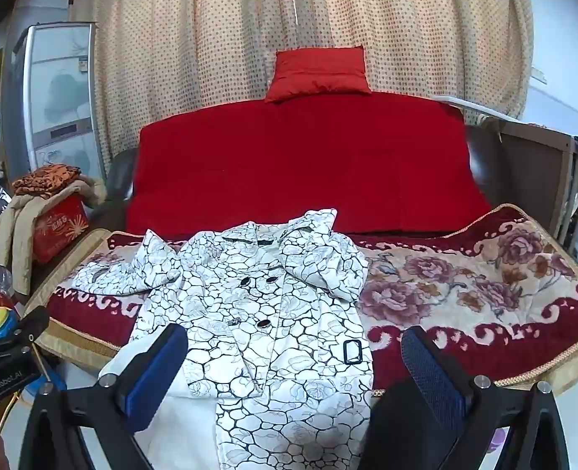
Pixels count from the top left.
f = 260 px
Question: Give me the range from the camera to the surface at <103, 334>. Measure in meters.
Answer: Roughly 0.424 m from the viewpoint.

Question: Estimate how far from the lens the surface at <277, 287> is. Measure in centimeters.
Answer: 50.9 cm, roughly.

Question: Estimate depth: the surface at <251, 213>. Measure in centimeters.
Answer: It's roughly 82.0 cm from the lens.

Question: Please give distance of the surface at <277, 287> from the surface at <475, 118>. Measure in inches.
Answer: Estimated: 45.3 in.

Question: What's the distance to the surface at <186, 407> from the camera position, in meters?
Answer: Approximately 0.282 m.

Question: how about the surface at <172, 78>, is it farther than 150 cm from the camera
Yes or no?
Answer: No.

